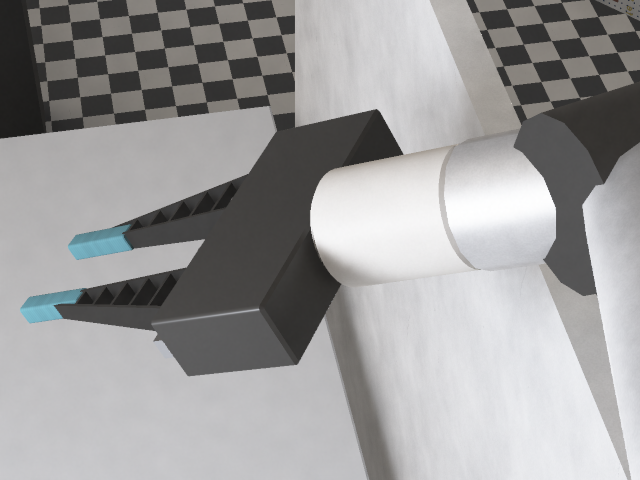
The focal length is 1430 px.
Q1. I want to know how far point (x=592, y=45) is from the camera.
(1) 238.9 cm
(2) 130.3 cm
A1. (1) 238.9 cm

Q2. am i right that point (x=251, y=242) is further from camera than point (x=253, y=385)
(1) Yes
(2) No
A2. (2) No

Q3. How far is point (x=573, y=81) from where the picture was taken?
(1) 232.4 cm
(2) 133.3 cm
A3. (1) 232.4 cm

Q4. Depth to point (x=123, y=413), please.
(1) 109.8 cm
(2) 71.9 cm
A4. (1) 109.8 cm

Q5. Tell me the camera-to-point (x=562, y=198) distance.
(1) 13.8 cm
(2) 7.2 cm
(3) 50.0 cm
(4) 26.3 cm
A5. (3) 50.0 cm

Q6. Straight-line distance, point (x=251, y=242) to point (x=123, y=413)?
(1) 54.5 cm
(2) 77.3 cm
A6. (1) 54.5 cm

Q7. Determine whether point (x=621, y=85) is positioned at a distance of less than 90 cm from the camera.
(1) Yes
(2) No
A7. (2) No

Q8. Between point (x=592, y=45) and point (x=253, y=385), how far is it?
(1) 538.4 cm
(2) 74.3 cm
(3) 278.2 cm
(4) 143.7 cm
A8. (4) 143.7 cm

